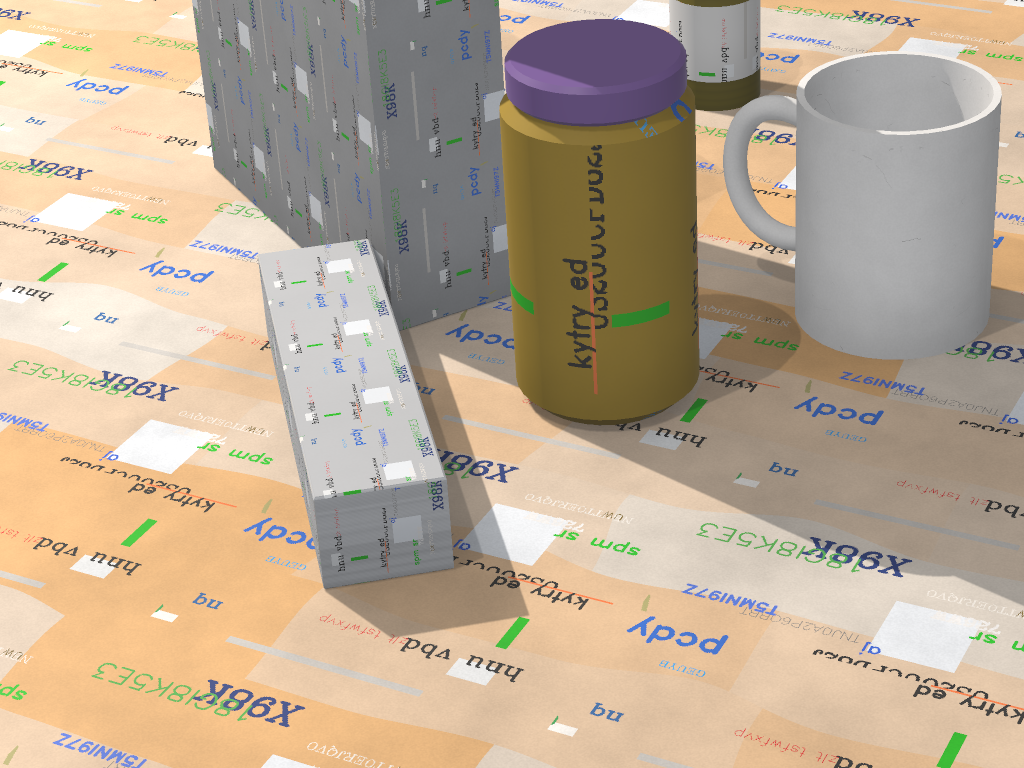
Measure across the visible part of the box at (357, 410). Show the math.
Physical span ≈ 4.8 cm
Edge pixels: (288, 426), (419, 397)
Span in pixels = √((419 − 288)² + (426 − 397)²) = 134 px
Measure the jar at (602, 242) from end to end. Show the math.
Physical span ≈ 15.1 cm
Edge pixels: (593, 19), (610, 424)
Span in pixels = √((610 − 593)² + (424 − 19)²) = 405 px
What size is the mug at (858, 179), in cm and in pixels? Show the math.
Physical span ≈ 12.0 cm
Edge pixels: (849, 353), (866, 53)
Span in pixels = √((866 − 849)² + (353 − 53)²) = 300 px
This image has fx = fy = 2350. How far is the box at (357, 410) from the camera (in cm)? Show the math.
Distance from the camera = focal length × physical span ÷ span in pixels = 2350 × 4.8 ÷ 134 = 84.2 cm
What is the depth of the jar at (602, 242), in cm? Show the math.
Distance from the camera = focal length × physical span ÷ span in pixels = 2350 × 15.1 ÷ 405 = 87.6 cm
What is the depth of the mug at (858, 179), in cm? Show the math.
Distance from the camera = focal length × physical span ÷ span in pixels = 2350 × 12.0 ÷ 300 = 94.0 cm
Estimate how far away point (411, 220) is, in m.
0.94
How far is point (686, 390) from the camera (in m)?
0.90
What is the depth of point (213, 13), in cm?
104.2
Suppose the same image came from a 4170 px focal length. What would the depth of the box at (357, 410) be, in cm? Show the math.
Distance from the camera = focal length × physical span ÷ span in pixels = 4170 × 4.8 ÷ 134 = 149.4 cm
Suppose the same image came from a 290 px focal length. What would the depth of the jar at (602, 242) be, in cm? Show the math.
Distance from the camera = focal length × physical span ÷ span in pixels = 290 × 15.1 ÷ 405 = 10.8 cm
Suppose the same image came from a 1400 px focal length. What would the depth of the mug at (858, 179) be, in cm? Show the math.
Distance from the camera = focal length × physical span ÷ span in pixels = 1400 × 12.0 ÷ 300 = 56.0 cm
